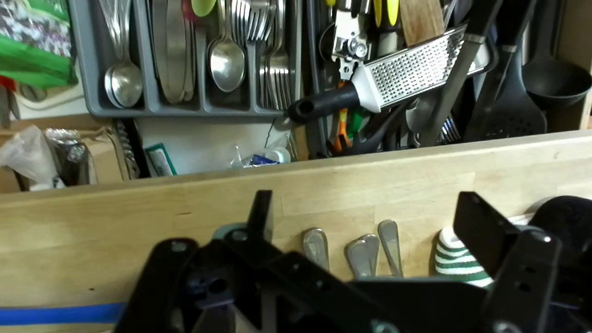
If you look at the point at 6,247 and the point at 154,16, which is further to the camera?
the point at 154,16

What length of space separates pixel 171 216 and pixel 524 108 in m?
0.444

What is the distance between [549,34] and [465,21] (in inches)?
4.43

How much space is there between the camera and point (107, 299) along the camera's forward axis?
12.83 inches

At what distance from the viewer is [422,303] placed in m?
0.087

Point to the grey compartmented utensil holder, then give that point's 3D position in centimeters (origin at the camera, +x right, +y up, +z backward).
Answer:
(178, 111), at (-15.0, 7.1, -42.7)

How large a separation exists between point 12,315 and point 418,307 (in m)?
0.384

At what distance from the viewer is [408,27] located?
420 millimetres

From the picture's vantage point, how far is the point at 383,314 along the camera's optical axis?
0.238ft

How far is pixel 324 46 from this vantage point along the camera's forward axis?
0.426 metres

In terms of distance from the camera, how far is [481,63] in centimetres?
42.7

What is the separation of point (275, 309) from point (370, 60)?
1.293 feet

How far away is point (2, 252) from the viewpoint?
295 millimetres

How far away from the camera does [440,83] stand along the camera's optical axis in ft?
1.415

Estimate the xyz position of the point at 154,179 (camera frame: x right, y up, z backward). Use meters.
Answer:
(-0.130, -0.010, -0.307)

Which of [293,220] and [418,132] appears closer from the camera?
[293,220]

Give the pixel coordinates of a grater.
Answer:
[411,69]

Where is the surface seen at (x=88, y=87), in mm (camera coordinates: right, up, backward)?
(-247, 95, -399)

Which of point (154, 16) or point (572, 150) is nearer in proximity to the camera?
point (572, 150)
